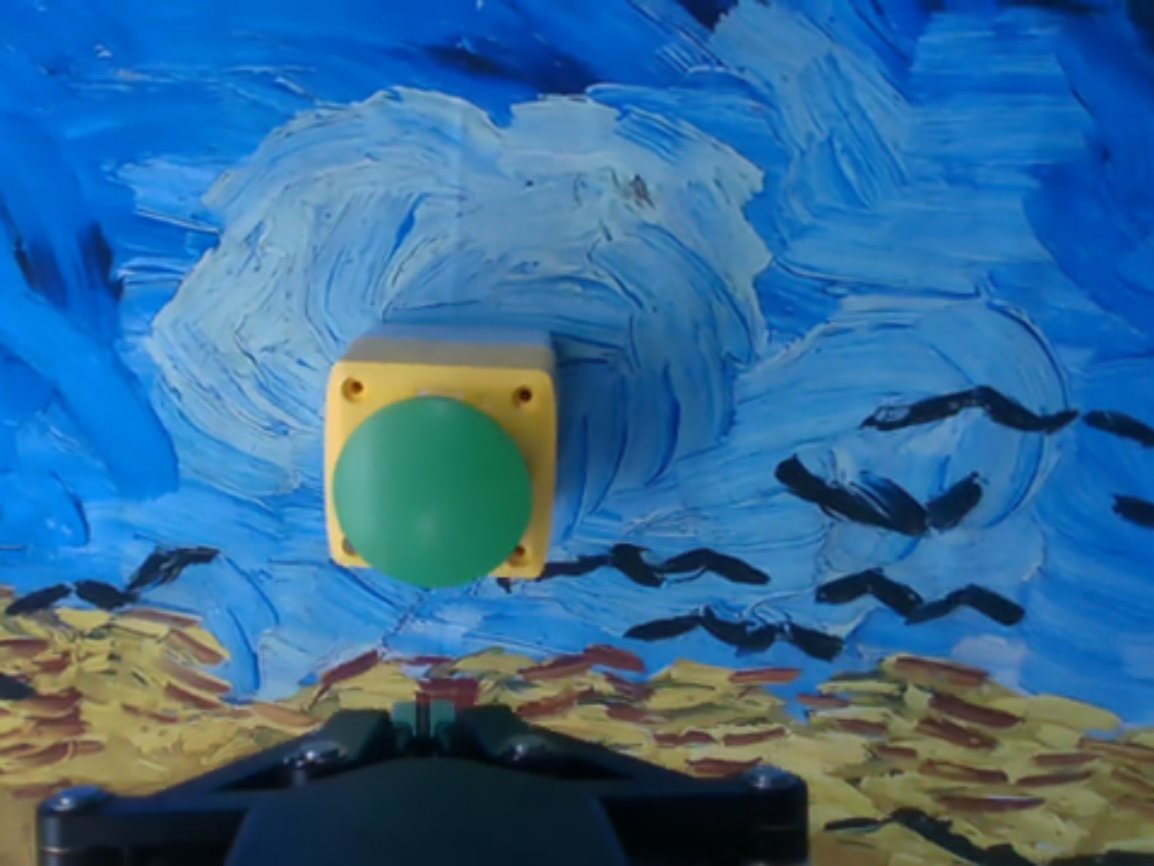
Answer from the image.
Teleop here, how wide is the round green plastic push-button at pixel (431,479) so I can set the jaws?
1: 2 in 2: 4 in
1
